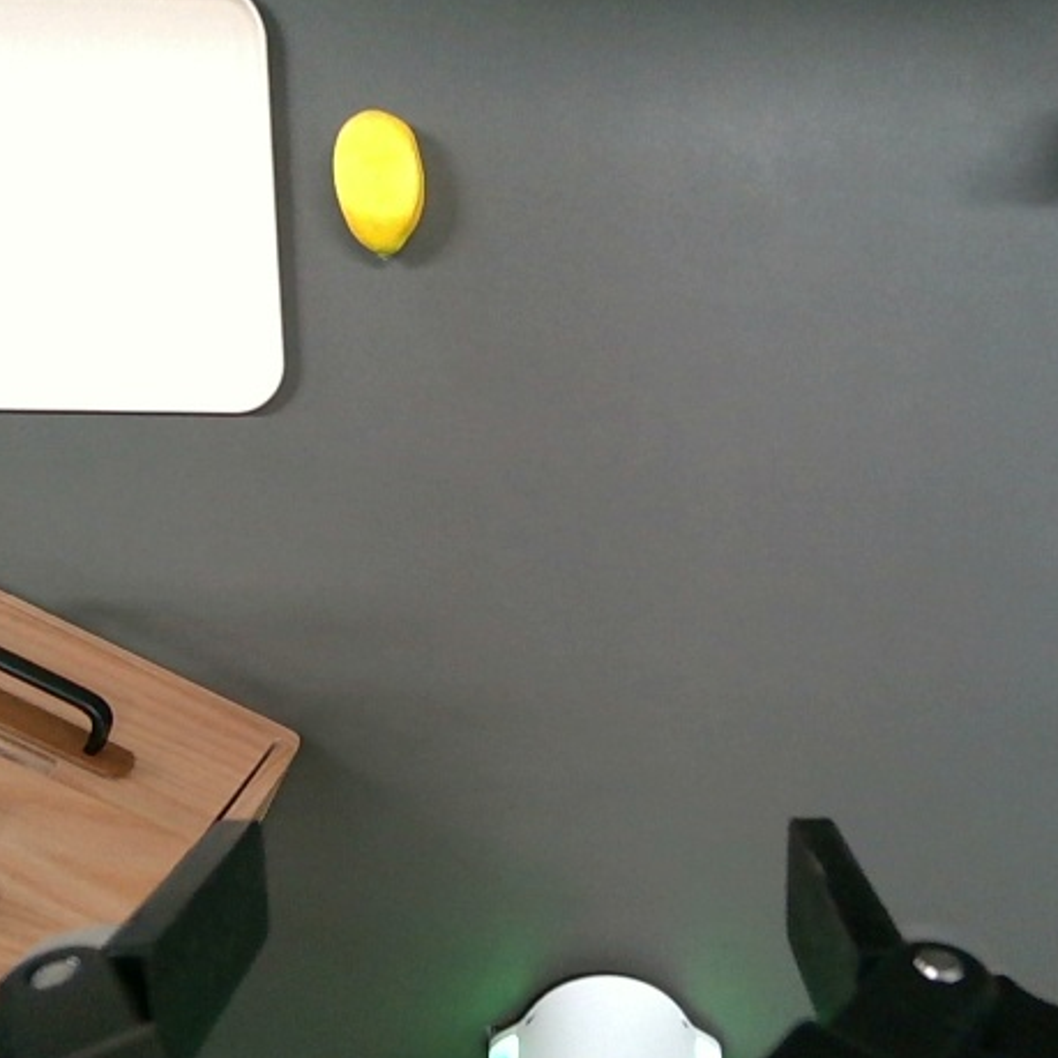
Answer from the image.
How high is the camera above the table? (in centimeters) ~61.6 cm
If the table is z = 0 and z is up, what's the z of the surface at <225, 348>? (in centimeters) ~0.0 cm
